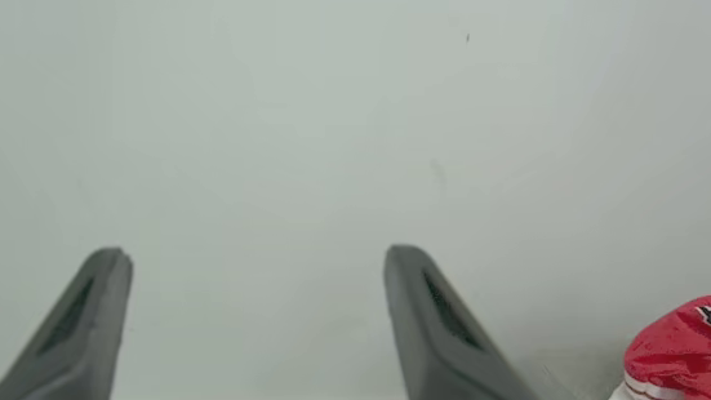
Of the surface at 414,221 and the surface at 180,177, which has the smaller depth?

surface at 180,177

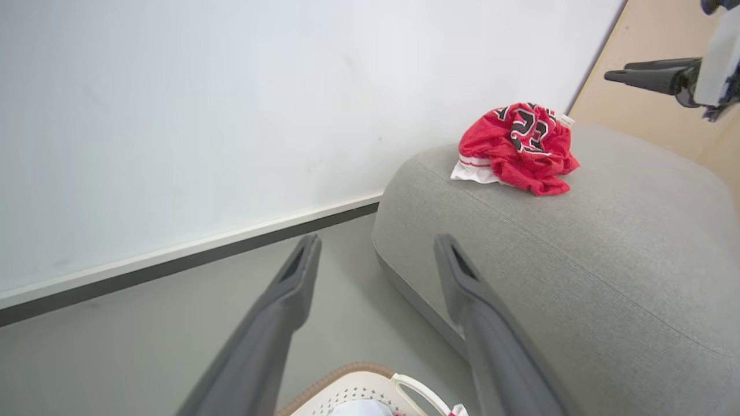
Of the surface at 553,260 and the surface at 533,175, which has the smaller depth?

surface at 553,260

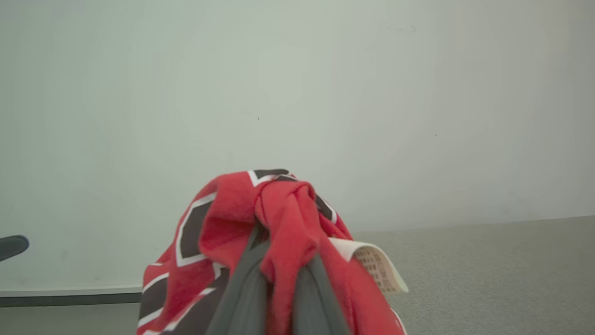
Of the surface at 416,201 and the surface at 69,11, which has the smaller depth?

surface at 69,11

